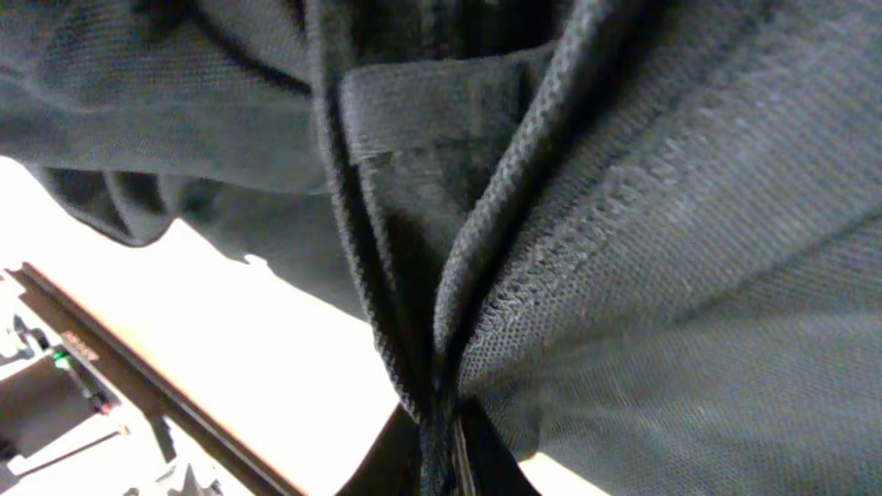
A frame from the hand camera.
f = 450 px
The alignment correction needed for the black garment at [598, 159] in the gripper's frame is 1 inch to the right and 2 inches up.
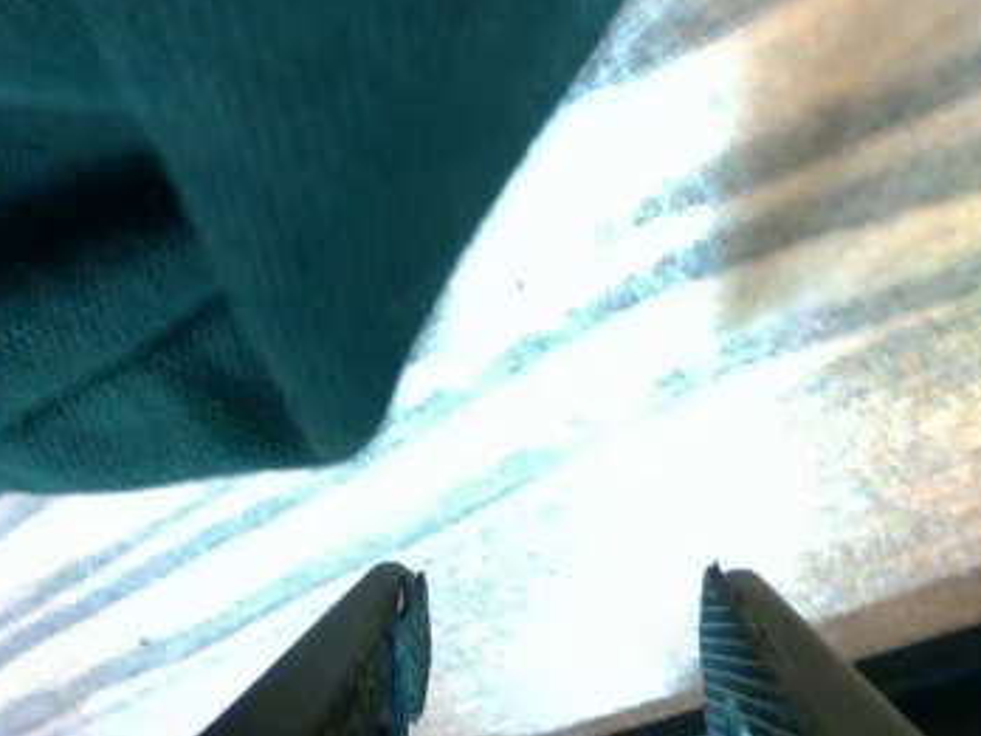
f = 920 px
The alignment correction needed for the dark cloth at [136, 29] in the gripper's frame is 1 inch to the left and 2 inches up.
